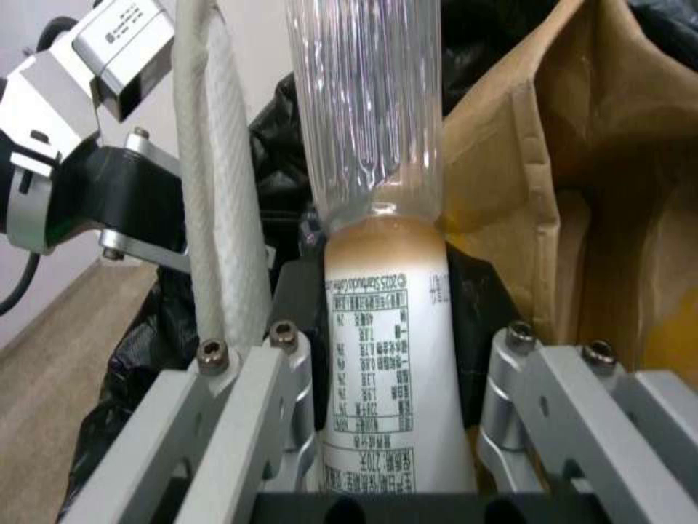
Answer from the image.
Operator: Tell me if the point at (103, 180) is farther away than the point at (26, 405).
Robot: no
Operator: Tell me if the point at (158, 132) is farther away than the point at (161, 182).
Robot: yes
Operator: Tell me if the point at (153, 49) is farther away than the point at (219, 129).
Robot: yes
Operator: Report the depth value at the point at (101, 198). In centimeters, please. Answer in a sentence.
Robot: The z-distance from the camera to the point at (101, 198) is 15.4cm.
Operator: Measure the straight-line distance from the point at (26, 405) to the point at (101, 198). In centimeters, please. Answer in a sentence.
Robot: The point at (26, 405) and the point at (101, 198) are 73.5cm apart.
